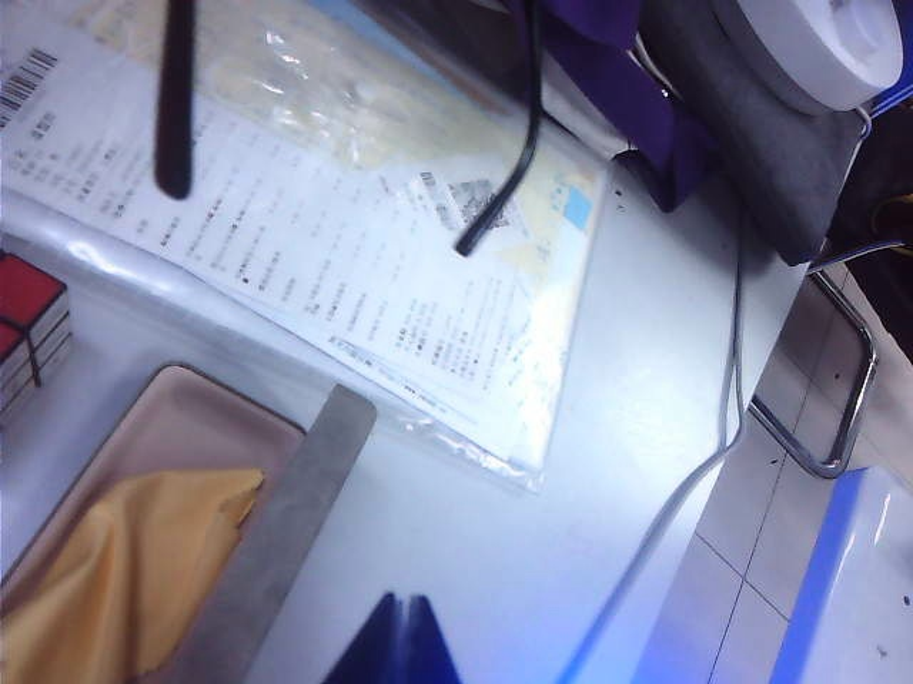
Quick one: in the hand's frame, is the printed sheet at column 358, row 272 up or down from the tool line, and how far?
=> 0.038 m down
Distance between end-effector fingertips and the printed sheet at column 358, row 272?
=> 0.222 m
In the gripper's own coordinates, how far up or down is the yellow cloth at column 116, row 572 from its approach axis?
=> 0.095 m down
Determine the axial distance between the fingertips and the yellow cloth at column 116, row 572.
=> 0.089 m
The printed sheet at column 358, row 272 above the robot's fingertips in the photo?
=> Yes
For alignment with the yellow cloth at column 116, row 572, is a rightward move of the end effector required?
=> No
